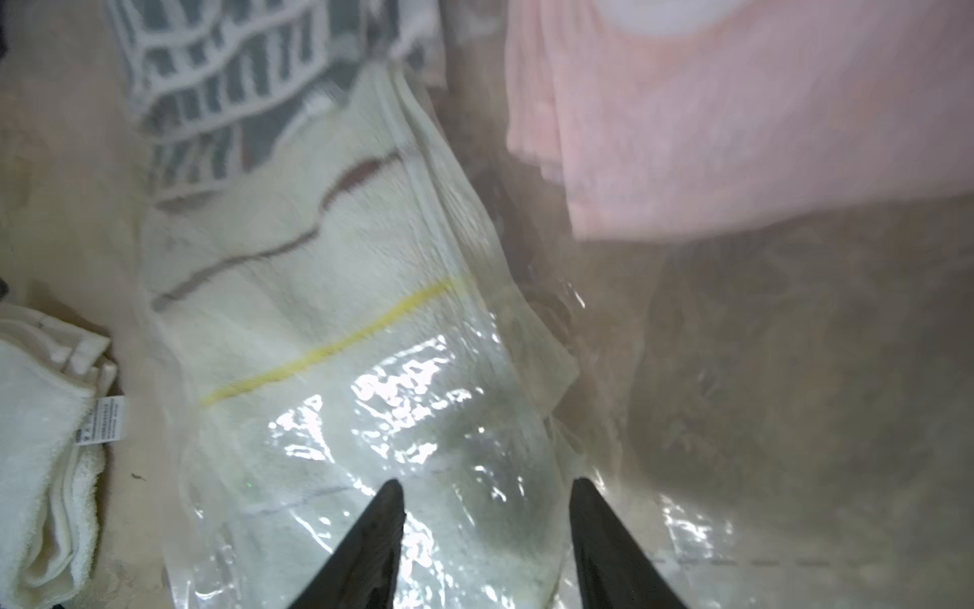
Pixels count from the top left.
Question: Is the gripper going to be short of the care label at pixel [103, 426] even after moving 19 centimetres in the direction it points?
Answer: no

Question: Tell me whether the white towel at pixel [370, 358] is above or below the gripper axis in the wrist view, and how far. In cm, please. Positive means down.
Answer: -2.1

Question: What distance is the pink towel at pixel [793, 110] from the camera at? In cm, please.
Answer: 9.2

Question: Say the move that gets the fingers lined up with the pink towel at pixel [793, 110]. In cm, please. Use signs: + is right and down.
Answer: [8.2, -9.0]

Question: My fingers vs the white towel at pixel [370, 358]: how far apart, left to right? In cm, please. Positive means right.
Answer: -4.0

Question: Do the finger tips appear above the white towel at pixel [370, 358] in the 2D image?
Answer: no

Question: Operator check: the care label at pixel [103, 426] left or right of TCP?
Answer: left

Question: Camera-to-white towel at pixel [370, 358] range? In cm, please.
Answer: 11.6

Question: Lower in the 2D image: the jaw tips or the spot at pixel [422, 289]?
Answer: the jaw tips

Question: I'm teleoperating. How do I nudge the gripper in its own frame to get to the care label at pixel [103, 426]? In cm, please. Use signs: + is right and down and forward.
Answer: [-25.9, 8.3, 10.7]

